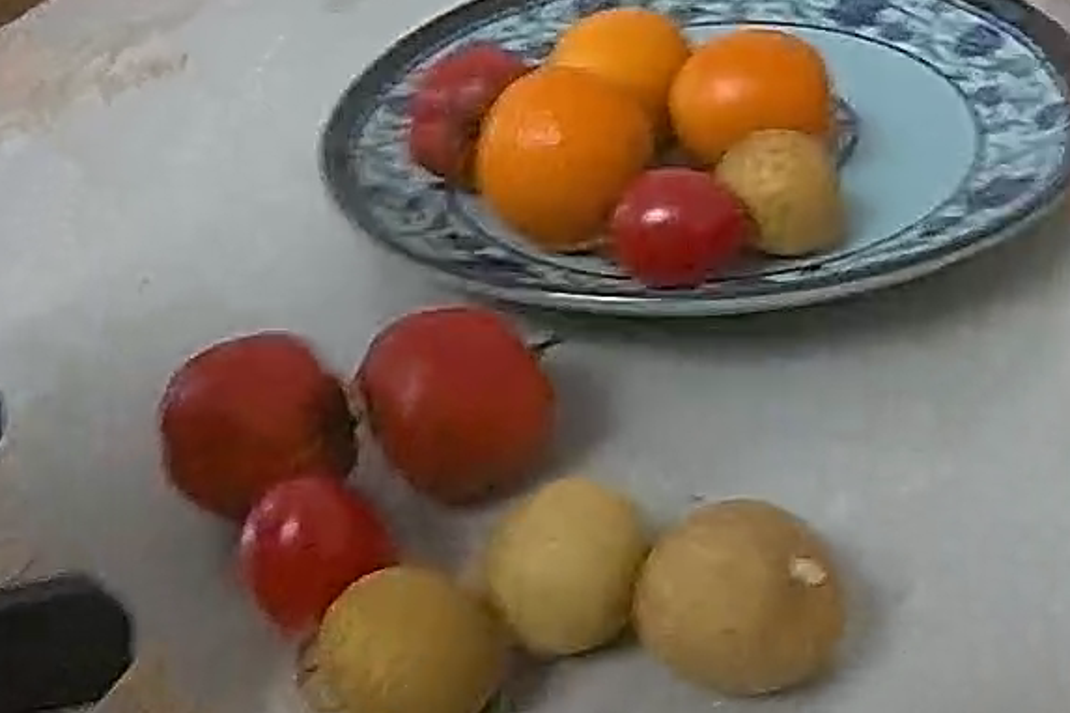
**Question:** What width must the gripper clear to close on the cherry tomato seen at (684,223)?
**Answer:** 23 millimeters

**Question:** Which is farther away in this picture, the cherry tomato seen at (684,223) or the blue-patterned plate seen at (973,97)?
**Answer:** the blue-patterned plate

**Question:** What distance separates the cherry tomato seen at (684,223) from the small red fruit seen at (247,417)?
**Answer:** 82 millimeters

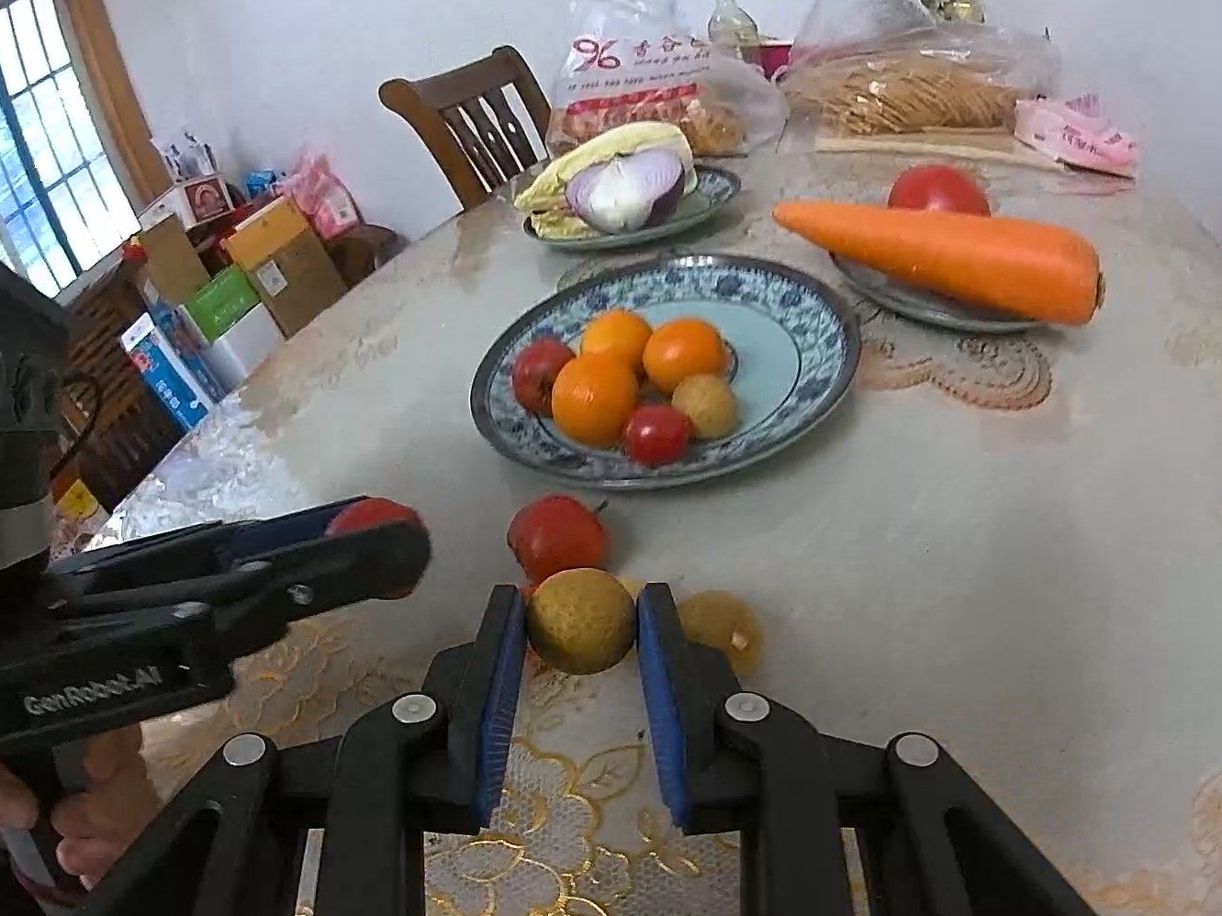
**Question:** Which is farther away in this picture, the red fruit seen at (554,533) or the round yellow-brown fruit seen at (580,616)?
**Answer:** the red fruit

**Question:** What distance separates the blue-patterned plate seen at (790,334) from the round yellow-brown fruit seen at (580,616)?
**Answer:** 189 millimeters

